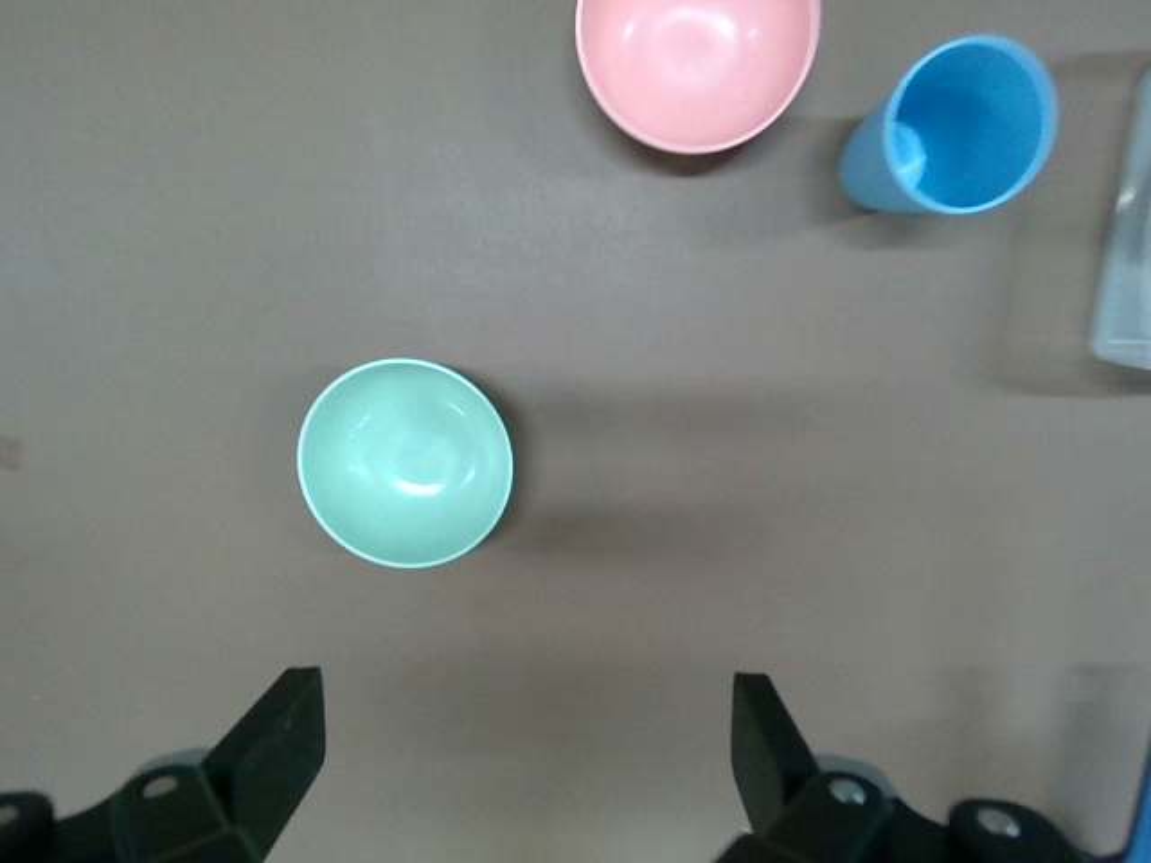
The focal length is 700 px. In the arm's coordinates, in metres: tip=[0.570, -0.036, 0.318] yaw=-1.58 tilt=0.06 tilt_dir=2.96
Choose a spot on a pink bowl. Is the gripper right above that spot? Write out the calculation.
Pink bowl: at (693, 76)
Where the gripper would land: (564, 438)
Gap right in the picture ≈ 0.082 m
Gap up in the picture ≈ 0.229 m
Picture right, in the arm's axes = (cos(yaw), sin(yaw)) = (cos(-1.58), sin(-1.58)) = (-0.009, -1.000)
Picture up, in the arm's axes = (-sin(yaw), cos(yaw)) = (1.000, -0.009)
Move = gap right * picture right + gap up * picture up = 0.082 * (-0.009, -1.000) + 0.229 * (1.000, -0.009) = (0.228, -0.084) m
New position = tip + move = (0.570, -0.036) + (0.228, -0.084) = (0.798, -0.120) m
Distance to move = sqrt(0.228^2 + (-0.084)^2) = 0.243 m
Lined up (within 0.02 m)? 0.243 >= 0.02, so no
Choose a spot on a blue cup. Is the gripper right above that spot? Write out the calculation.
Blue cup: at (961, 135)
Where the gripper would land: (564, 438)
Gap right in the picture ≈ 0.233 m
Gap up in the picture ≈ 0.186 m
Picture right, in the arm's axes = (cos(yaw), sin(yaw)) = (cos(-1.58), sin(-1.58)) = (-0.009, -1.000)
Picture up, in the arm's axes = (-sin(yaw), cos(yaw)) = (1.000, -0.009)
Move = gap right * picture right + gap up * picture up = 0.233 * (-0.009, -1.000) + 0.186 * (1.000, -0.009) = (0.184, -0.235) m
New position = tip + move = (0.570, -0.036) + (0.184, -0.235) = (0.754, -0.271) m
Distance to move = sqrt(0.184^2 + (-0.235)^2) = 0.298 m
Lined up (within 0.02 m)? 0.298 >= 0.02, so no
